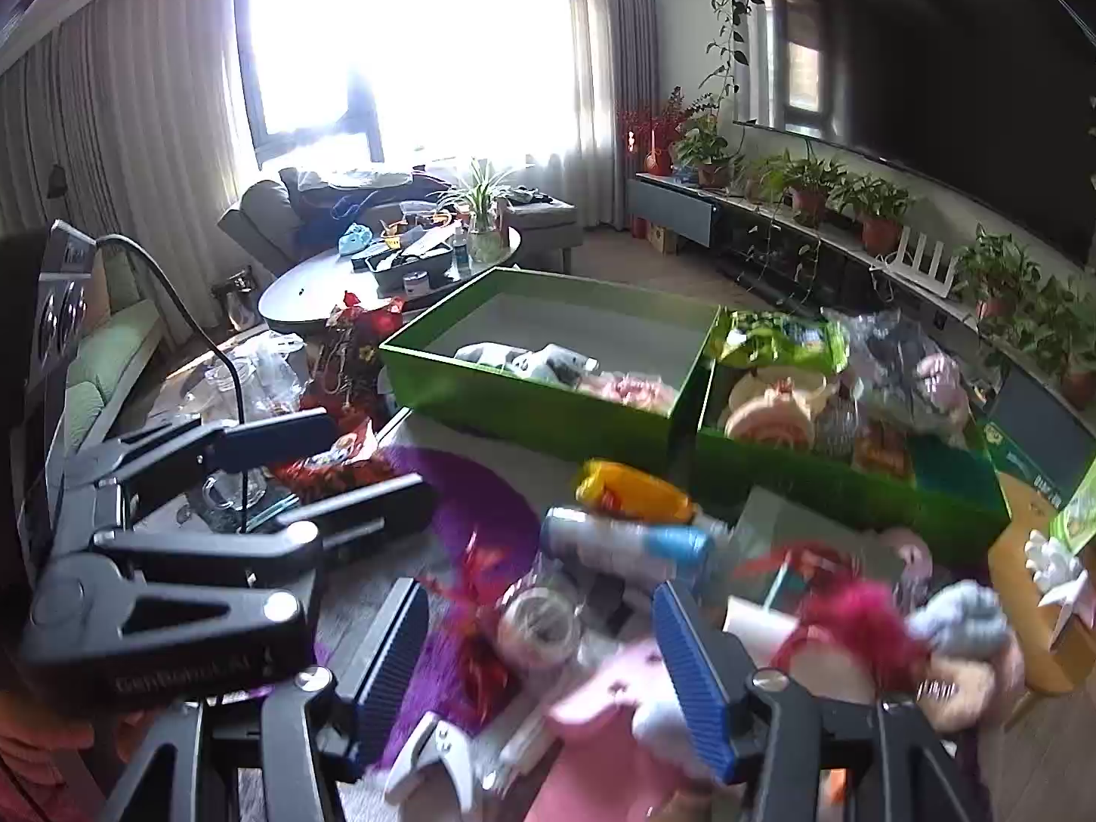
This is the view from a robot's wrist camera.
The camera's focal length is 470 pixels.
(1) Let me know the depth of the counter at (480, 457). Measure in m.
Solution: 0.386 m
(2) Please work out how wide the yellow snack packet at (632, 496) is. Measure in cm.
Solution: 3.1 cm
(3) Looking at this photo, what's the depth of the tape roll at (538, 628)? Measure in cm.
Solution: 23.2 cm
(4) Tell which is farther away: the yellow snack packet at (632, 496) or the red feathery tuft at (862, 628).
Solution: The yellow snack packet
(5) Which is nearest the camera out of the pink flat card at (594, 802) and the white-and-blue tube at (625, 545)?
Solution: The pink flat card
